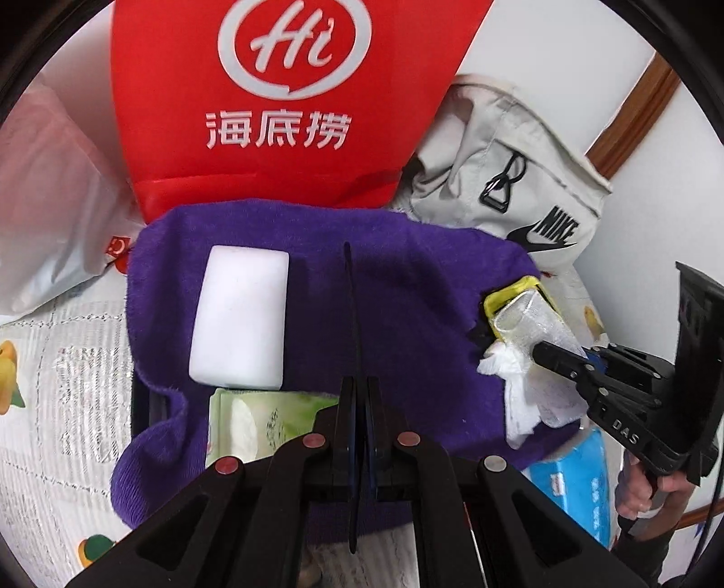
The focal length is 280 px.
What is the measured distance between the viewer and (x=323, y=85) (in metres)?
0.126

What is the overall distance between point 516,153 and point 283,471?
0.951 feet

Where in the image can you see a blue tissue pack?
[574, 484]

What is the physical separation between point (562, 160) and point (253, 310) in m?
0.334

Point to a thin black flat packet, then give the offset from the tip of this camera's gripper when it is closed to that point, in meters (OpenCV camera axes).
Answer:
(350, 308), offset (-0.005, -0.039, 0.068)

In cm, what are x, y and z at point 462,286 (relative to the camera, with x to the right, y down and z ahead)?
(9.0, -2.4, 22.6)

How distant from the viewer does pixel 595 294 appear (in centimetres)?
45.6

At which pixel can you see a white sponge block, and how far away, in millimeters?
(239,317), 139 millimeters

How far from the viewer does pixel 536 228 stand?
248mm

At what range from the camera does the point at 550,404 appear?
0.556ft

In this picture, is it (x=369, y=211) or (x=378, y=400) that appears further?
(x=369, y=211)

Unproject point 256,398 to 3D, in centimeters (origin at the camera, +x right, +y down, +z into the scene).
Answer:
(-5.1, 4.2, 12.9)

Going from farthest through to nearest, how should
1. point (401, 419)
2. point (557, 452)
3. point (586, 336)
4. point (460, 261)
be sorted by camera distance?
point (586, 336) → point (460, 261) → point (557, 452) → point (401, 419)

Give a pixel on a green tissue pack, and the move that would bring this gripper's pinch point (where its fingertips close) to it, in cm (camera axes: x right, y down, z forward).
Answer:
[257, 421], offset (-4.9, 1.8, -0.7)

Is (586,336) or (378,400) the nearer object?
(378,400)

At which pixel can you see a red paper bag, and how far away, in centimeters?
[280, 113], 13.6 centimeters

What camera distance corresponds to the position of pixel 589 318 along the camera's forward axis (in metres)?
0.345

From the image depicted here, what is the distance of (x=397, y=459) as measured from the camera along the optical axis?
75 millimetres

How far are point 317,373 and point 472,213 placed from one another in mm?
202

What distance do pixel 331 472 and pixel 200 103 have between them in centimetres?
19.6

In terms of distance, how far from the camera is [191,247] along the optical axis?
16.0 cm

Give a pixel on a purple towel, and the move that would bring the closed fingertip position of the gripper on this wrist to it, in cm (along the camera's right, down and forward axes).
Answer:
(407, 317), offset (3.9, -3.2, 8.2)

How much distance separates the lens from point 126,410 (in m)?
0.122
